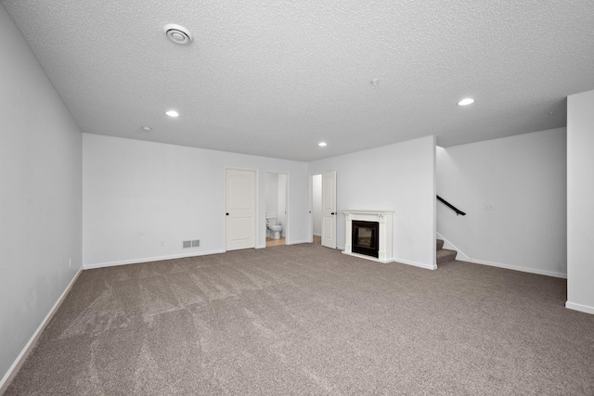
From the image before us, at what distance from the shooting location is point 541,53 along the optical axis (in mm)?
2076

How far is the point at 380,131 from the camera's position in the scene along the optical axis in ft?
14.3

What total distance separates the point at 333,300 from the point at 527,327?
6.34ft

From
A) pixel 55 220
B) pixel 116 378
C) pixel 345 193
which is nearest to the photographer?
pixel 116 378

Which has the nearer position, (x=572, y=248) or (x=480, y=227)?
(x=572, y=248)

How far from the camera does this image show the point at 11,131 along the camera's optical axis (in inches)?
69.4

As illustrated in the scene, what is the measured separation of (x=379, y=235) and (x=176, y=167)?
4.74 metres

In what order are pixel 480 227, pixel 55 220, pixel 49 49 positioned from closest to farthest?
pixel 49 49 < pixel 55 220 < pixel 480 227

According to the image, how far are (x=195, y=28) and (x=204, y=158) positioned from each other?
170 inches

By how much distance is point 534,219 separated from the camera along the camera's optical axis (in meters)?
4.48

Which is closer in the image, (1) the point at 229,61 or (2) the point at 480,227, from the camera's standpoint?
(1) the point at 229,61

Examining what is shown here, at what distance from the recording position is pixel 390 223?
207 inches

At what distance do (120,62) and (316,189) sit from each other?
799cm

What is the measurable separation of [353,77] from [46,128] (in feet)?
10.5

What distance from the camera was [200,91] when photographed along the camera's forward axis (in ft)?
9.22

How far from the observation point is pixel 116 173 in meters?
4.82

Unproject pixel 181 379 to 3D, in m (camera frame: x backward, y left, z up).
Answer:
(-1.68, 0.80, -1.26)

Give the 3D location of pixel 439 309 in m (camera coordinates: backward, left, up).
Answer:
(-2.83, -1.65, -1.29)

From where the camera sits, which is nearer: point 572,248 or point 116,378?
point 116,378

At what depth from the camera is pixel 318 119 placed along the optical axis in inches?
146

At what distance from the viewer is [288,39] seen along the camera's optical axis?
6.20 feet

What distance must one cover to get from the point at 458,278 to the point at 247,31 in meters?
4.53

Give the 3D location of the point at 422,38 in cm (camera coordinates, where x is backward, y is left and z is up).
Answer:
(-188, -97, 123)
